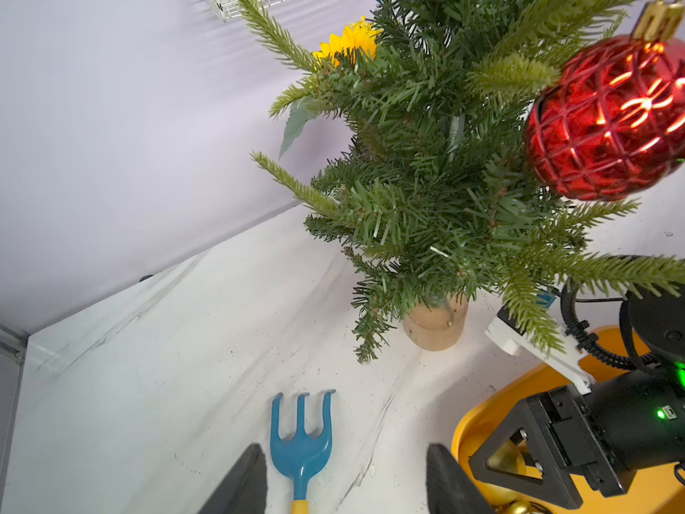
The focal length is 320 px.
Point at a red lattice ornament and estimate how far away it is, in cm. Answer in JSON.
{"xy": [618, 125], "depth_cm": 12.1}
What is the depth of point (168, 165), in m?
0.50
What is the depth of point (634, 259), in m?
0.16
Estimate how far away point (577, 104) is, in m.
0.13
